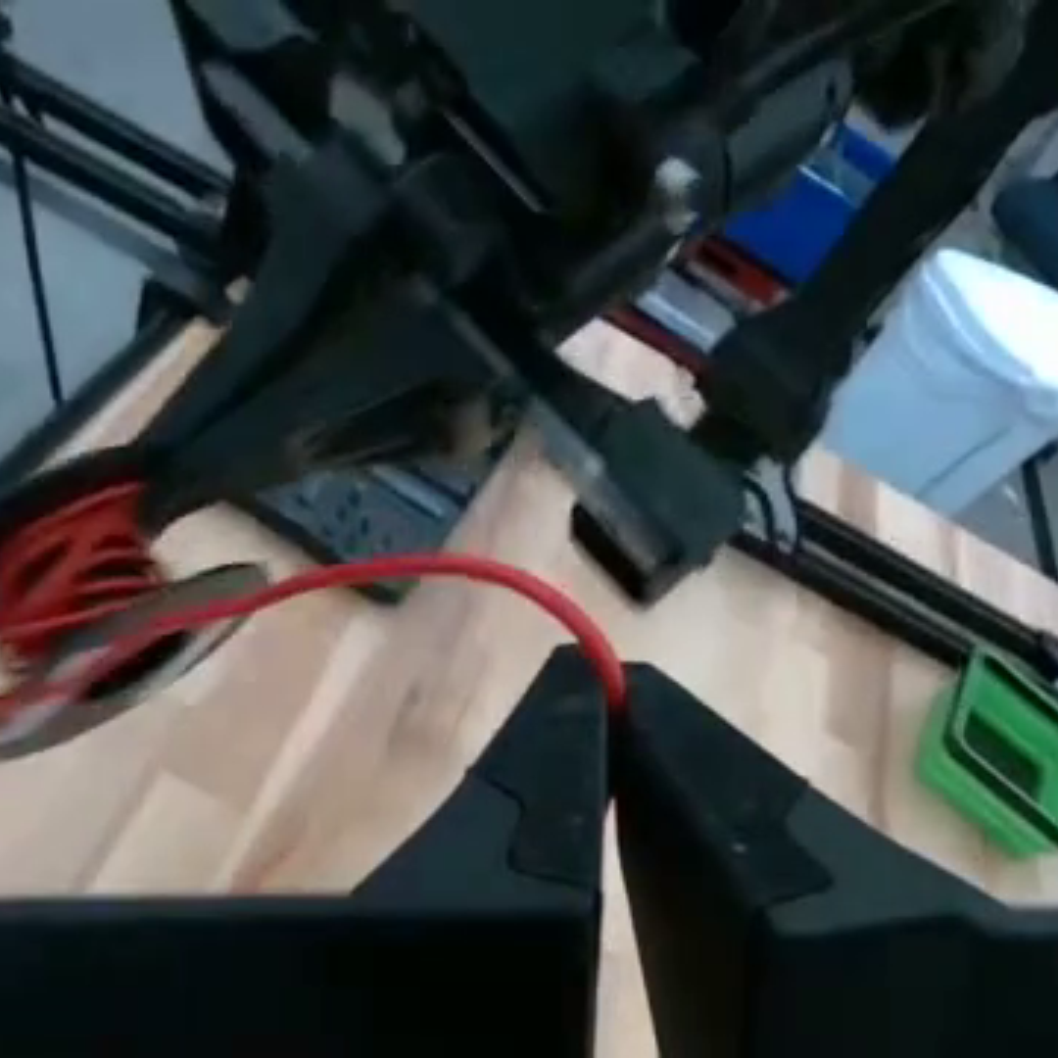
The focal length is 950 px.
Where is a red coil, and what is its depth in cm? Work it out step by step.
Position in the image: (74, 568)
Edge pixels: (41, 520), (101, 618)
Span in pixels = sqrt((101 - 41)^2 + (618 - 520)^2) = 115 px
Actual span ≈ 2.2 cm
Depth = focal length * actual span / span in pixels = 950 * 2.2 / 115 = 18.2 cm
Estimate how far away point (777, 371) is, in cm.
60.3
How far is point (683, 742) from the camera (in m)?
0.082
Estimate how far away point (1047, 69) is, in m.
0.445
